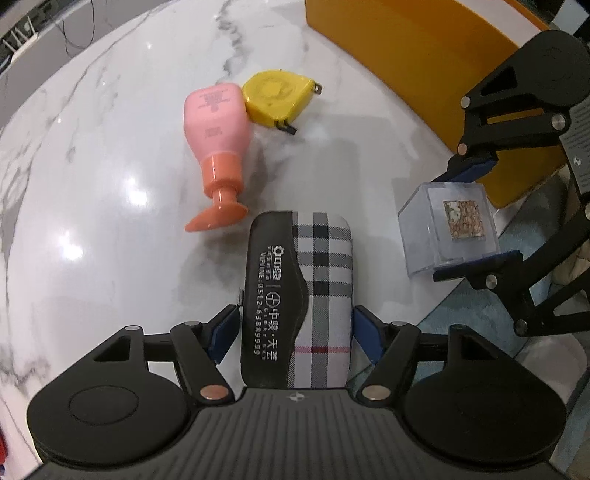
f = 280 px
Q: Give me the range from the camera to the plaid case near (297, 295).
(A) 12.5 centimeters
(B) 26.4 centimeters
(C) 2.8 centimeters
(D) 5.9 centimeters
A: A
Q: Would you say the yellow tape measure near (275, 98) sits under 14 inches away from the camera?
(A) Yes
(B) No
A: A
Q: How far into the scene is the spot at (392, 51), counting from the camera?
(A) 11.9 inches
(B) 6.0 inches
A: B
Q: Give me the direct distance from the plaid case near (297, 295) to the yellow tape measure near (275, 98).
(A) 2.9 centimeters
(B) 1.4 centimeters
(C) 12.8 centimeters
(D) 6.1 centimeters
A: C
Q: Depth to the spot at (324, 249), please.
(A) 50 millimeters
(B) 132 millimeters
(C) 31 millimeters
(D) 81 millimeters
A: B
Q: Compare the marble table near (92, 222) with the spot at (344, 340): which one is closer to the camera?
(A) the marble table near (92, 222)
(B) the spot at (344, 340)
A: B
